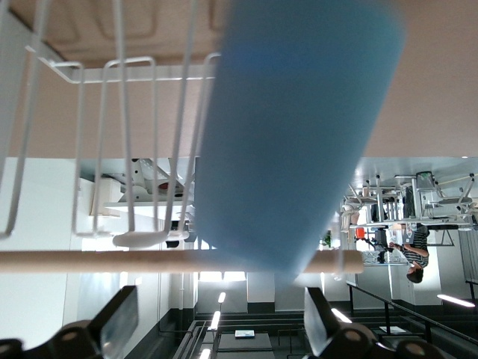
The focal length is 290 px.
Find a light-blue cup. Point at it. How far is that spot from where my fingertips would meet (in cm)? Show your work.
Where the fingertips would meet: at (223, 292), depth ≈ 16.4 cm
Light-blue cup: at (299, 134), depth ≈ 14.4 cm
Ahead = object depth - fingertip depth = 14.4 - 16.4 = -2.0 cm
Right of the fingertips ≈ 3.9 cm
Down from the fingertips ≈ -8.6 cm
Distance = √(ahead² + right² + down²) = √((-2.0)² + 3.9² + (-8.6)²) = 9.7 cm
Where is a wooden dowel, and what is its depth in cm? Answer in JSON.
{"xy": [97, 260], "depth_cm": 17.2}
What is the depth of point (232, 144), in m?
0.149
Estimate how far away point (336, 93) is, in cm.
14.4
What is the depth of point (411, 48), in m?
0.241
